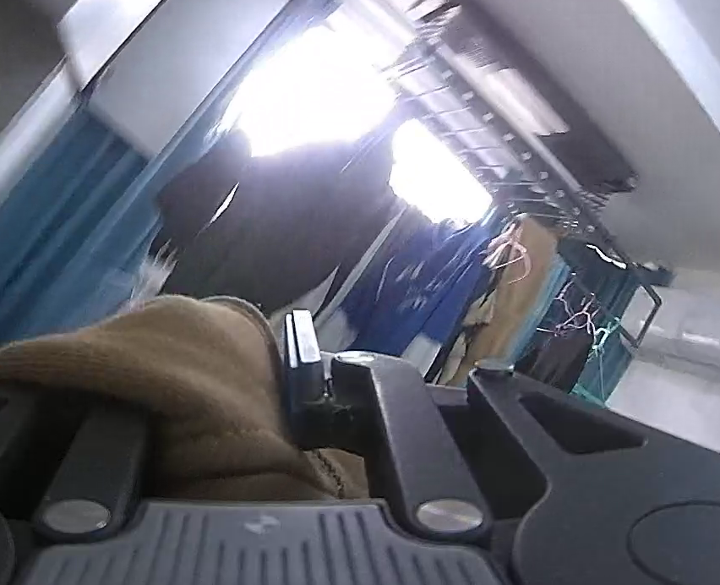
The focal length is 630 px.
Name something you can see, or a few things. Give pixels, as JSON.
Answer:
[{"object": "brown fleece garment", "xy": [140, 352]}]

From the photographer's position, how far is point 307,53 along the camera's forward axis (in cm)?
257.7

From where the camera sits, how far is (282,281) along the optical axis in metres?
1.74

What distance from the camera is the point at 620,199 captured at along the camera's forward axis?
9.682 ft

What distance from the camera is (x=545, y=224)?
252.3 cm

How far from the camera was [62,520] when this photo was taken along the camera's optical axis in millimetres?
64

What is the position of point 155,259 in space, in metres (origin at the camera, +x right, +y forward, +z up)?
(-0.803, 2.411, 0.122)

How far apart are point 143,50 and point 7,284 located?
112.7 cm

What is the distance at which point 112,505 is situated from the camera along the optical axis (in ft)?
0.22

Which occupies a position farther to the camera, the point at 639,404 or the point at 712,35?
the point at 639,404

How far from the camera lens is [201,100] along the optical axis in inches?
96.61

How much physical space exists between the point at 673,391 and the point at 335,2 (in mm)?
2390

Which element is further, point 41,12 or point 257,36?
point 257,36

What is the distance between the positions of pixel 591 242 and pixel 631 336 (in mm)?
489

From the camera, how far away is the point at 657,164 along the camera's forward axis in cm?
247.6

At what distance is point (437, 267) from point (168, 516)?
1990 mm

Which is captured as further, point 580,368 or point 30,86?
point 580,368

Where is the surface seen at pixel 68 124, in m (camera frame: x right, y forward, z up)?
(-1.172, 2.309, 0.660)
